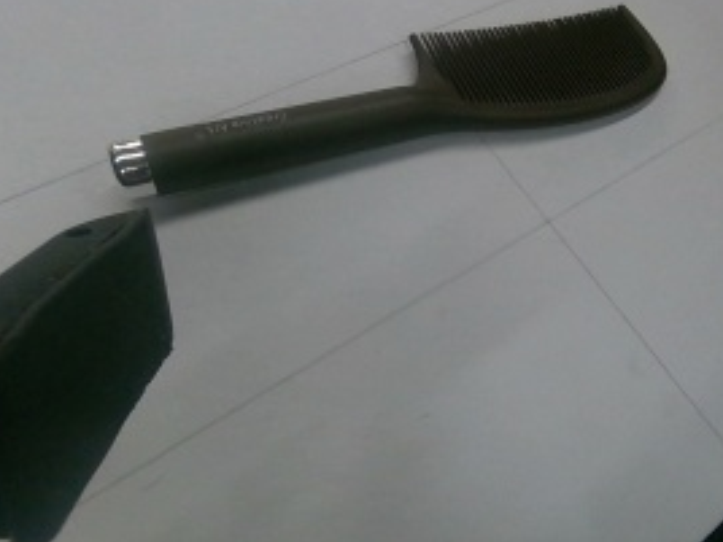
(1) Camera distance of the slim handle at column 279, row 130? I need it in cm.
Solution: 18.4 centimetres
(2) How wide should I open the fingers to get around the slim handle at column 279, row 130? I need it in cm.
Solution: 1.8 centimetres
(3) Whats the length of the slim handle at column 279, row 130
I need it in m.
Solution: 0.100 metres
